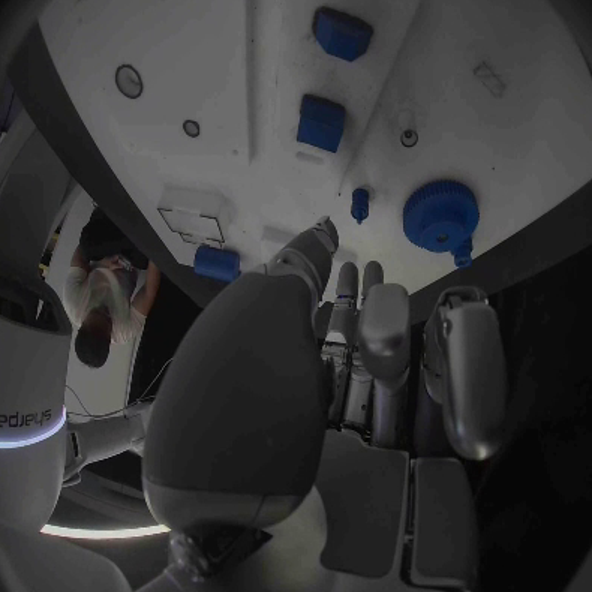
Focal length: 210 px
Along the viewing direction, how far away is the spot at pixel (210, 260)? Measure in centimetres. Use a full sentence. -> The image puts the spot at pixel (210, 260) at a depth of 25.1 cm.
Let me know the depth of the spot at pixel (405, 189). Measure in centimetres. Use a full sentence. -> The image puts the spot at pixel (405, 189) at a depth of 12.8 cm.
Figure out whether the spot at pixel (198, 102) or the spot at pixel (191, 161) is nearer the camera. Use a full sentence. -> Checking the spot at pixel (191, 161) against the spot at pixel (198, 102), the one with less depth is the spot at pixel (198, 102).
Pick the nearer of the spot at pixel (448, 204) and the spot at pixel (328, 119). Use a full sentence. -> Between the spot at pixel (448, 204) and the spot at pixel (328, 119), the lens is nearest to the spot at pixel (328, 119).
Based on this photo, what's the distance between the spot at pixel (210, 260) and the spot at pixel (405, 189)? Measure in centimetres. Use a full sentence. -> Between the spot at pixel (210, 260) and the spot at pixel (405, 189), the distance is 22.7 cm.
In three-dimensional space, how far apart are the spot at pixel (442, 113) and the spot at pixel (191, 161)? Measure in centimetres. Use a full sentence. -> Between the spot at pixel (442, 113) and the spot at pixel (191, 161), the distance is 17.6 cm.
